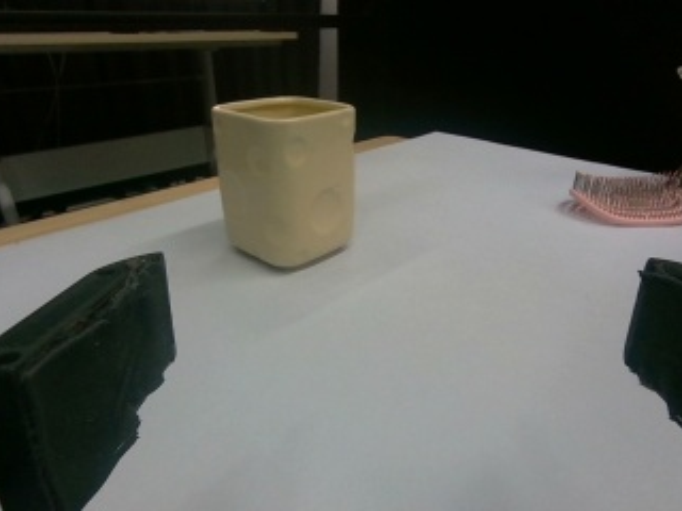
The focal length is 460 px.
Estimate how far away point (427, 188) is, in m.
0.513
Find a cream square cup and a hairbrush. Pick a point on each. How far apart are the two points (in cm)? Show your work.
Cream square cup: at (286, 182), depth ≈ 30.4 cm
Hairbrush: at (640, 196), depth ≈ 44.9 cm
Offset across the image ≈ 32.4 cm
Depth offset = 44.9 − 30.4 = 14.5 cm
Straight-line distance = √(offset across the image² + depth offset²) = √(32.4² + 14.5²) = 35.5 cm
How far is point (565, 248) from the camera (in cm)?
38.7
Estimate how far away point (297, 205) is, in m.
0.314
